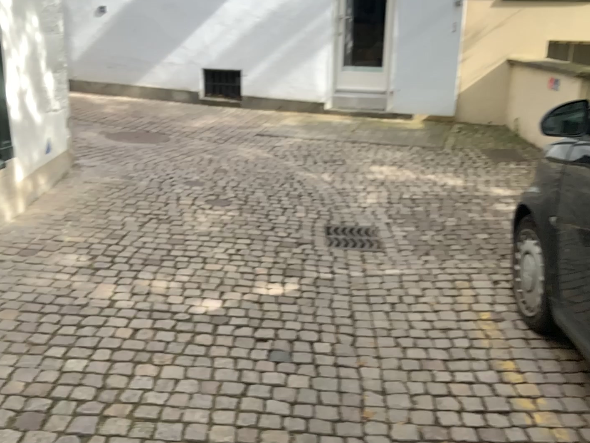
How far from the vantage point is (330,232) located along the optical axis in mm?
4594

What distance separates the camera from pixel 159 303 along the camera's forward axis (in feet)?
10.8

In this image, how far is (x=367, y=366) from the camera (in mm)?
2844

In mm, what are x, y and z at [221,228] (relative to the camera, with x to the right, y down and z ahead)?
(-498, 51, 4492)

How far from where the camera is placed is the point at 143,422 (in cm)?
235

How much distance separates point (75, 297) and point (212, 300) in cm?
68

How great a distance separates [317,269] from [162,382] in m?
1.49

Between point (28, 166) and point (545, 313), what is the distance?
11.9 ft

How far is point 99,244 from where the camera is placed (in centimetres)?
405

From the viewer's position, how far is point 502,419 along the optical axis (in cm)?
247

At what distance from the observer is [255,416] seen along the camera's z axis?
8.02ft

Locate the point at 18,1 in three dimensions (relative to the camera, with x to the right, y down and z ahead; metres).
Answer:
(-1.87, -1.49, 4.49)

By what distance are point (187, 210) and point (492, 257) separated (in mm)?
2140

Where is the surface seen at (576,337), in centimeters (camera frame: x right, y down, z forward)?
(115, 48, 274)

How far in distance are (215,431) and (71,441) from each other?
19.1 inches

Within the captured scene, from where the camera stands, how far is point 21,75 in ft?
15.1

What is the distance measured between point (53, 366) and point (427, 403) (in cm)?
149

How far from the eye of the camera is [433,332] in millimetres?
3165
